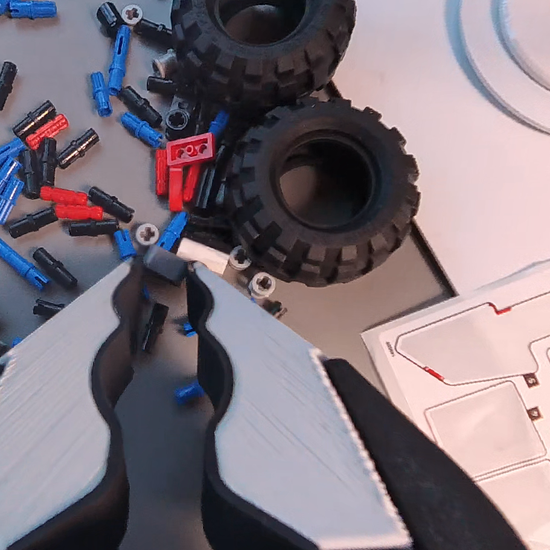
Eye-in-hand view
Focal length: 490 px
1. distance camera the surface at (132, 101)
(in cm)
It's about 16.2 centimeters away.
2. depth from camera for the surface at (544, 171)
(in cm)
Close to 18.6 centimeters.
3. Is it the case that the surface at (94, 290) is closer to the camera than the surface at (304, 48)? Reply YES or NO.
YES.
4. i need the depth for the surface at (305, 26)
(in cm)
15.7 centimeters from the camera.
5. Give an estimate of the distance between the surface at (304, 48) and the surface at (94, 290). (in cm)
It's about 9.4 centimeters.
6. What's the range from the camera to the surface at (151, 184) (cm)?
I'd say 16.2 centimeters.
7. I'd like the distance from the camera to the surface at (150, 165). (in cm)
Its depth is about 16.3 centimeters.
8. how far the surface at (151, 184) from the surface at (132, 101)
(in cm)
Looks like 2.9 centimeters.
